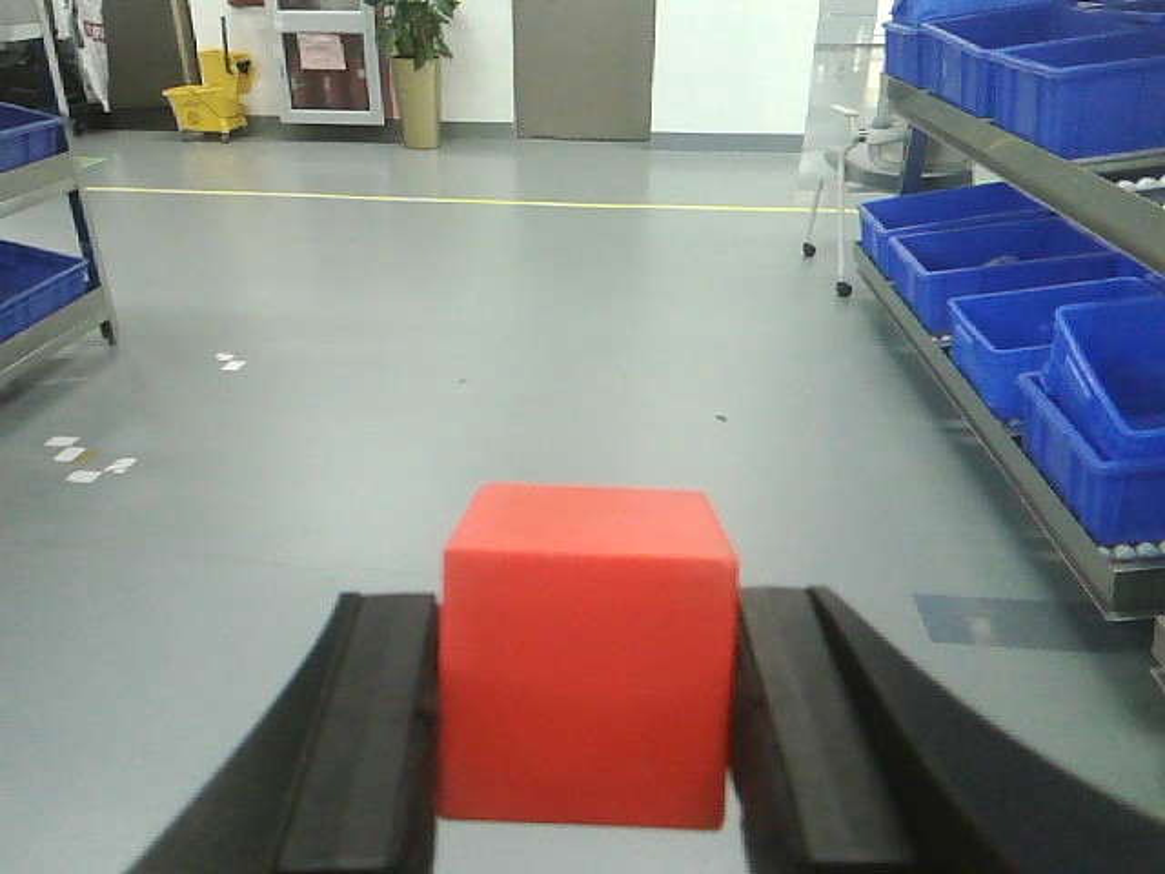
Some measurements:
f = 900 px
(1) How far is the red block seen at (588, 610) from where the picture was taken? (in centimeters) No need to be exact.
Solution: Estimated at 10 cm.
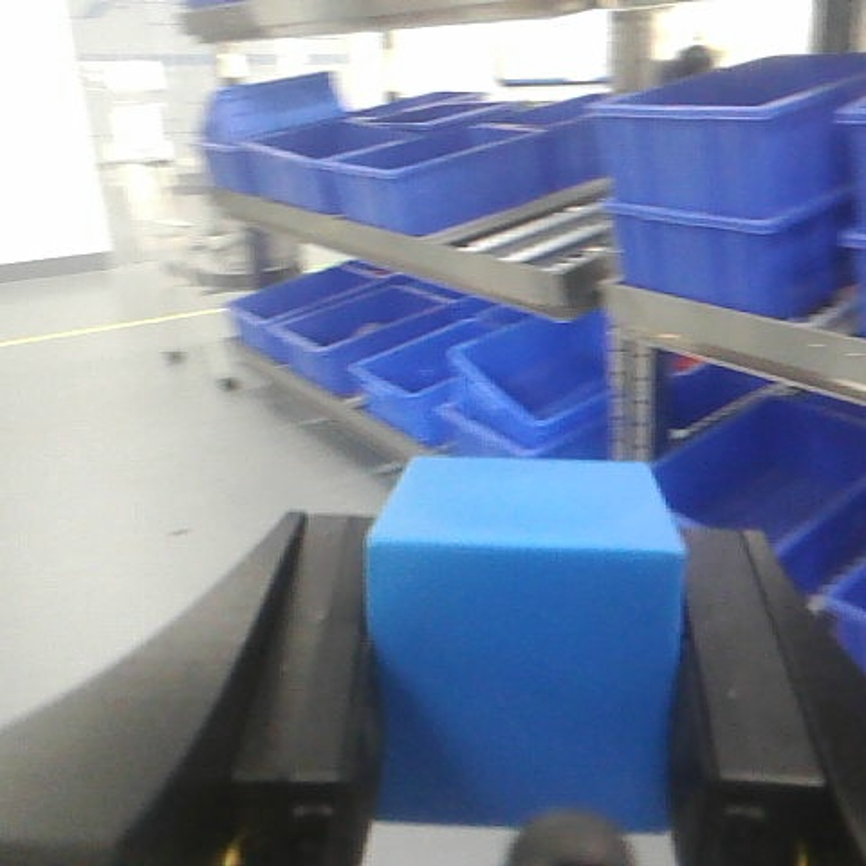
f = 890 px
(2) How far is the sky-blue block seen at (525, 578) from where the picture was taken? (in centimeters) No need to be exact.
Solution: Estimated at 9 cm.
